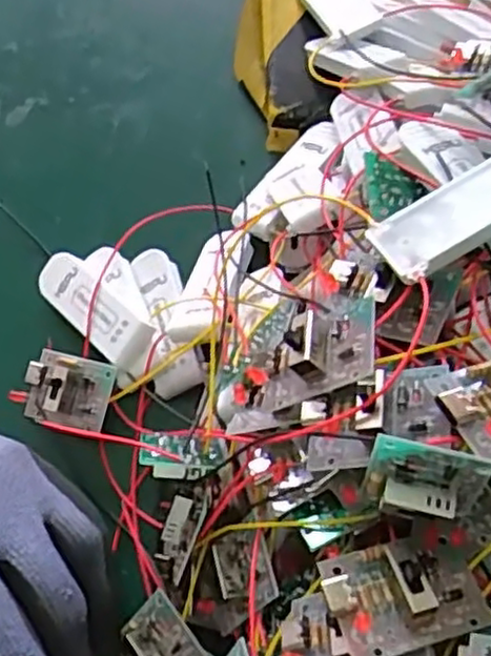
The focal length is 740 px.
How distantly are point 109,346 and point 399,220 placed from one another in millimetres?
123

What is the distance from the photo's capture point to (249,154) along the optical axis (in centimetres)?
31.8

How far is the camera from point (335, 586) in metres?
0.168

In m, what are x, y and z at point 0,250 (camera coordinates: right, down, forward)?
(-0.100, -0.031, 0.308)

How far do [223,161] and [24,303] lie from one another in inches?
3.98

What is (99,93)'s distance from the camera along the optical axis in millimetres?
336

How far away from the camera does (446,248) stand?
187 millimetres

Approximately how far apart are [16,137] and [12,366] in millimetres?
109

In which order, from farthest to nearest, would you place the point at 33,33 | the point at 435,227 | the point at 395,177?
the point at 33,33 → the point at 395,177 → the point at 435,227

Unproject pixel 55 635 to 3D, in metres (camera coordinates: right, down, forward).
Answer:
(-0.054, 0.087, 0.208)

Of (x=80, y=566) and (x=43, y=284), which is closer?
(x=80, y=566)

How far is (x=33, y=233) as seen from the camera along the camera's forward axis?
30.9 centimetres

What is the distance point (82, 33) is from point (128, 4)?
0.027 m

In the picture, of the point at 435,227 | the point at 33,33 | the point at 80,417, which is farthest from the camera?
the point at 33,33

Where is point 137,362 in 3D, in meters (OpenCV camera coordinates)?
(-0.039, 0.013, 0.272)

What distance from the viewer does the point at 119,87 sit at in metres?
0.337

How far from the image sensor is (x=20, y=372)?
0.940 feet

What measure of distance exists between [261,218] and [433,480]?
0.147 m

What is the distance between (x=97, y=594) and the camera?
0.221 m

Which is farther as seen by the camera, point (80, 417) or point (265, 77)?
point (265, 77)

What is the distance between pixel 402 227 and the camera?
19.5cm

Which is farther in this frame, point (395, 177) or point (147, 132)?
point (147, 132)

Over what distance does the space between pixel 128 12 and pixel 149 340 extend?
6.83 inches
